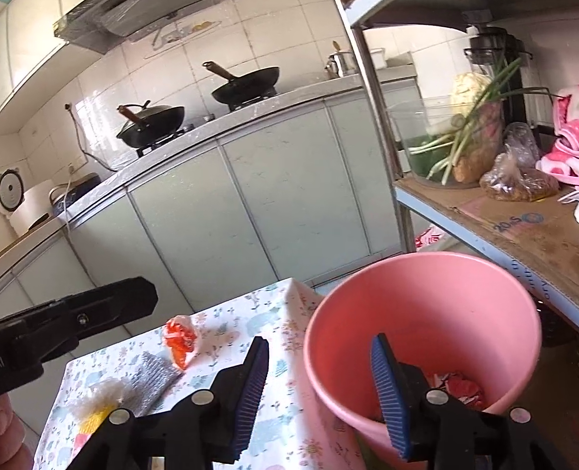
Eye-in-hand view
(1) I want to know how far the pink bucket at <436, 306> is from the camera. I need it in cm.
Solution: around 32.1 cm
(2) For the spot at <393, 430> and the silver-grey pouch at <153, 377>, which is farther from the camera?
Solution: the silver-grey pouch at <153, 377>
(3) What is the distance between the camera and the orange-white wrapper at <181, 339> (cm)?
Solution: around 34.5 cm
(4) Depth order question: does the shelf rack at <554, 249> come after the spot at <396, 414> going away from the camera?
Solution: yes
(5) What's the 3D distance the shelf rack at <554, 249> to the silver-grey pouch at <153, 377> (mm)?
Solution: around 523 mm
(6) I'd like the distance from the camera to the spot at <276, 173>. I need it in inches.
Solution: around 40.2 in
